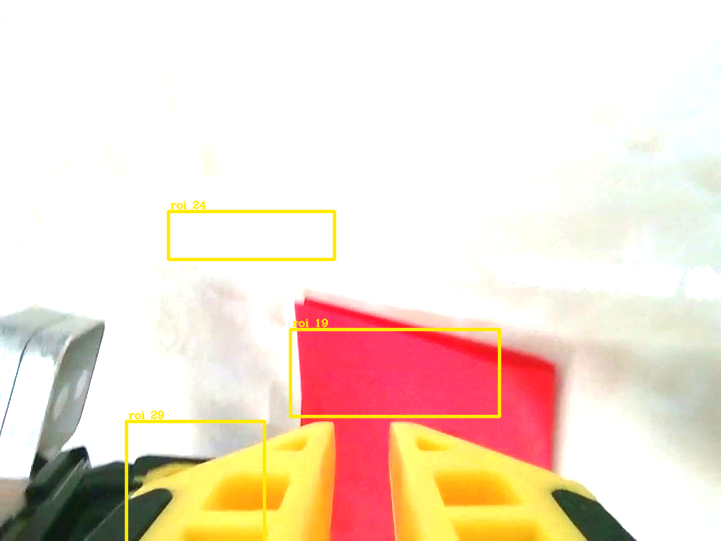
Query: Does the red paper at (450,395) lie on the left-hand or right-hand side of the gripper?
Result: Right, no doubt.
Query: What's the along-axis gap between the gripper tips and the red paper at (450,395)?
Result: Roughly 1.2 in.
